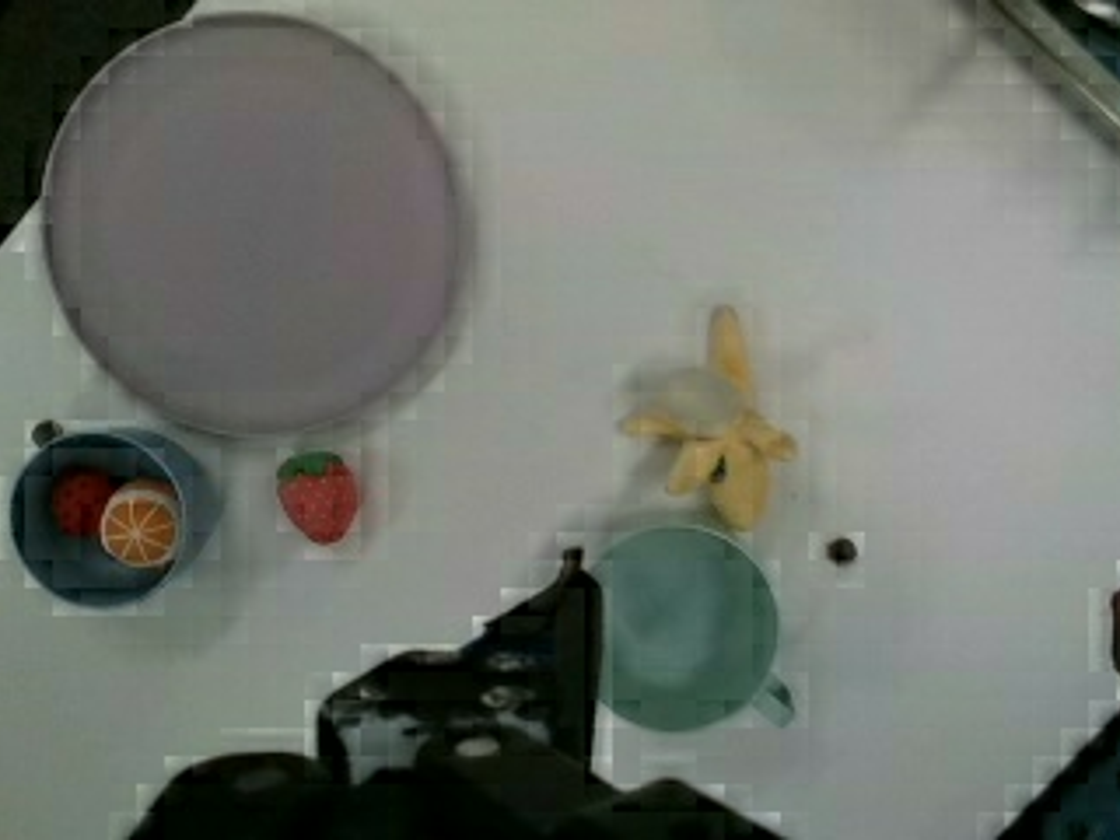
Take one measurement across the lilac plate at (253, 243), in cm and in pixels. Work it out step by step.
Physical span ≈ 22.7 cm
Opposite edges: (47, 224), (456, 224)
Span in the image = 456 − 47 = 409 px
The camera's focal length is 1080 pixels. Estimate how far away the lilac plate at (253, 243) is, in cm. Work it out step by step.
Distance = focal length × physical span ÷ span in the image = 1080 × 22.7 ÷ 409 = 59.9 cm
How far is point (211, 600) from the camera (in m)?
0.622
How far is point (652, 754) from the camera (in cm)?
62.0
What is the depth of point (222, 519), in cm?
62.2
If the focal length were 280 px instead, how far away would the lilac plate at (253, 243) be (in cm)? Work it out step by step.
Distance = focal length × physical span ÷ span in the image = 280 × 22.7 ÷ 409 = 15.5 cm
